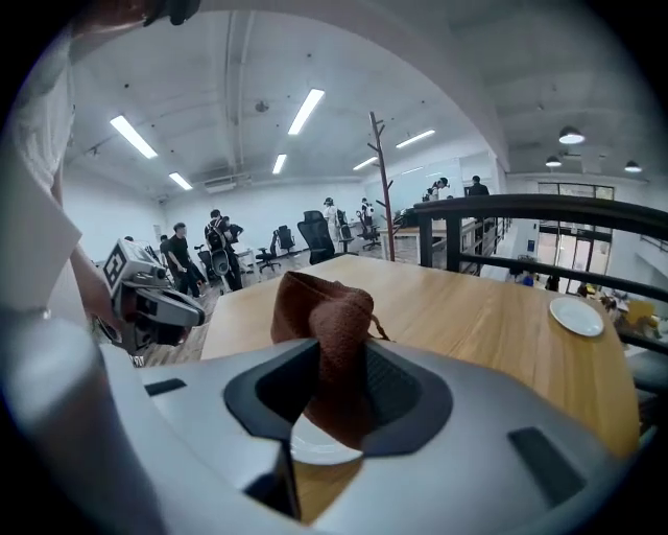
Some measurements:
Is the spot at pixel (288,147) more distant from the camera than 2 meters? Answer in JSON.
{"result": true}
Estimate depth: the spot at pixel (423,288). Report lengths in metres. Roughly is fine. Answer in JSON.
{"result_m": 0.5}
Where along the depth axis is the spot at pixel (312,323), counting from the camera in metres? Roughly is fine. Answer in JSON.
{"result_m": 0.1}
